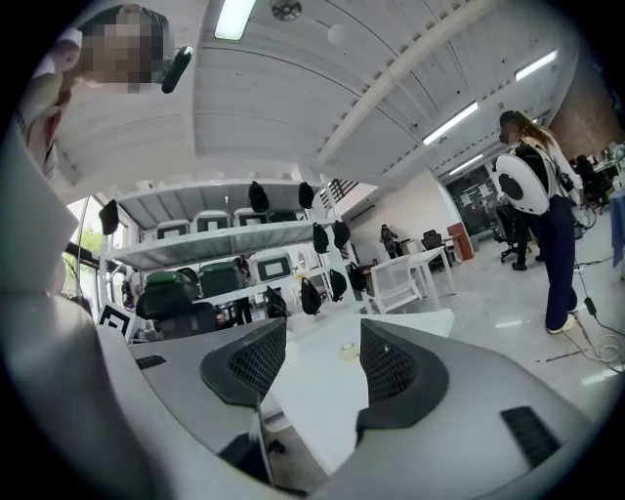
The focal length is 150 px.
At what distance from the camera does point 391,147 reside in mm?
2478

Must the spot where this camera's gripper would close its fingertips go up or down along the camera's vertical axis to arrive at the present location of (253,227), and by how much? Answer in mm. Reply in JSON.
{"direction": "up", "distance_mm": 213}

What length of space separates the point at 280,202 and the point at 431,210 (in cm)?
404.1

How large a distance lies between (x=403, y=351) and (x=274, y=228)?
1.105 m

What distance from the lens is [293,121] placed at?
5.097ft

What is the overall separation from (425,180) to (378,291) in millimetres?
3935

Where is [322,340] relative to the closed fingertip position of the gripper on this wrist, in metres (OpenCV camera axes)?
(0.027, 0.418, 0.587)

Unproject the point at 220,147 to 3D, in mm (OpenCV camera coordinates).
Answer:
(-1301, -1341, 1505)

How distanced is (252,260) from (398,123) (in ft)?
9.821

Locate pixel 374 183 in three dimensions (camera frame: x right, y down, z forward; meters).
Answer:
(1.360, -1.624, 3.308)

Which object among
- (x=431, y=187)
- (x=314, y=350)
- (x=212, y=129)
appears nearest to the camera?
(x=314, y=350)

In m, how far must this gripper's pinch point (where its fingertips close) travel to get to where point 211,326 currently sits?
0.791

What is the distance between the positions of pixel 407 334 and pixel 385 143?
3294 mm

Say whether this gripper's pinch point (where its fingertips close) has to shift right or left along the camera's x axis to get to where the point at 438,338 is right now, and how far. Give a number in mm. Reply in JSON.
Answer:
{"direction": "right", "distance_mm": 67}

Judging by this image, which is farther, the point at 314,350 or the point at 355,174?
the point at 355,174

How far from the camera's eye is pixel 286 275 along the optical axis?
1.084m

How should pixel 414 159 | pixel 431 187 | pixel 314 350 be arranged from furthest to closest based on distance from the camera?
pixel 431 187
pixel 414 159
pixel 314 350

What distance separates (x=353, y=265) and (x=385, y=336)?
1.293m

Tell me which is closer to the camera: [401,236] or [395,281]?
[395,281]

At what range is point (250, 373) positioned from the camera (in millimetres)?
59

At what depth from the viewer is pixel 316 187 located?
4.877ft

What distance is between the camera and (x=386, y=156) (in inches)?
107.46

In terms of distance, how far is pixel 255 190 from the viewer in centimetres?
100.3

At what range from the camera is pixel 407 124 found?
1880 millimetres

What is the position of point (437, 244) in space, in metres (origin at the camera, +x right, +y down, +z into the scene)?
(2.901, -0.117, 3.027)

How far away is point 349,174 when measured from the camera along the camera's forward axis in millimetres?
2806

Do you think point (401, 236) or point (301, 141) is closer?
point (301, 141)
